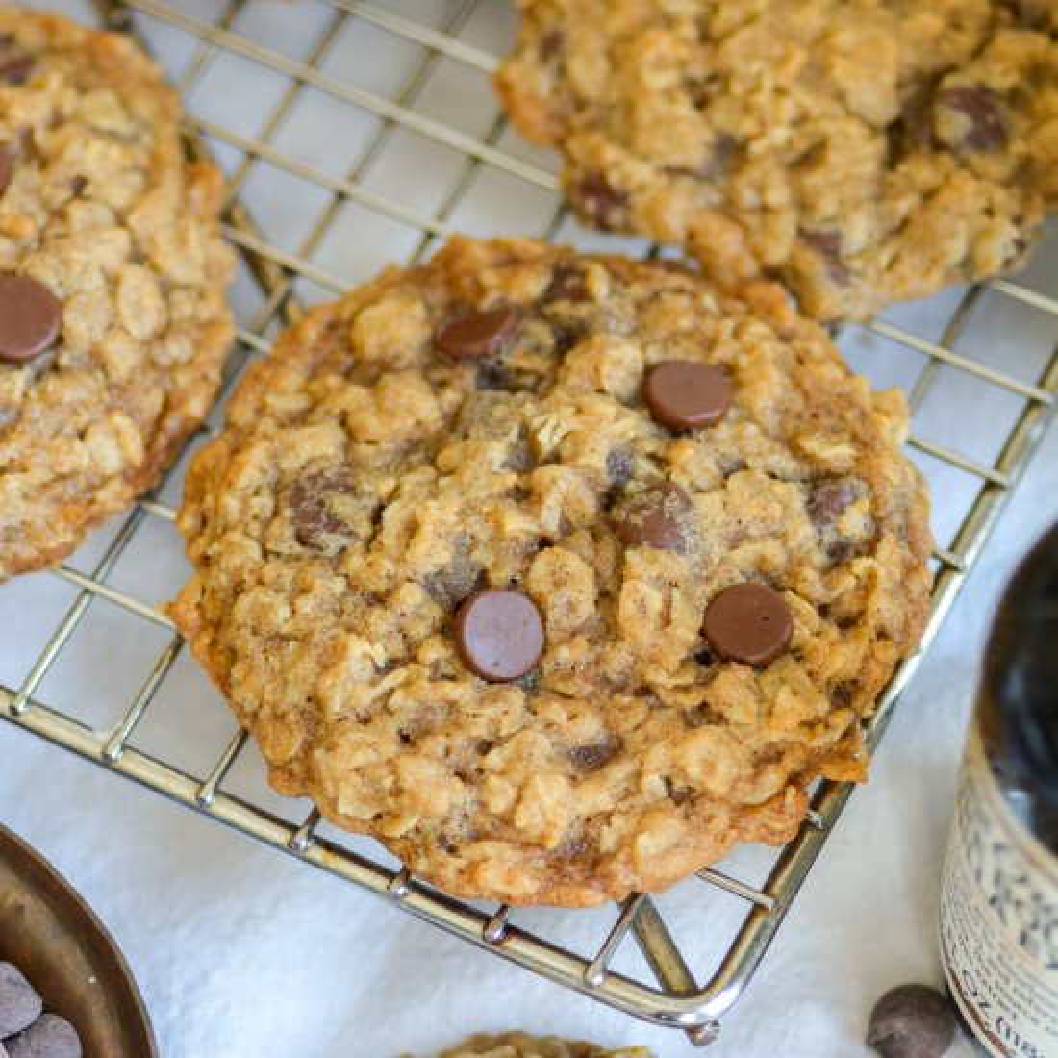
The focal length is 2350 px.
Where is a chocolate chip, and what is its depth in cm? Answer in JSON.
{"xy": [499, 633], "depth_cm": 27.8}
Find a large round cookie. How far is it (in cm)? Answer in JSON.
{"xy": [566, 533], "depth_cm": 28.8}
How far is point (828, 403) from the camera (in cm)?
29.7
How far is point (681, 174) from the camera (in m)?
0.32
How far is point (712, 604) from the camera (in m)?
0.28
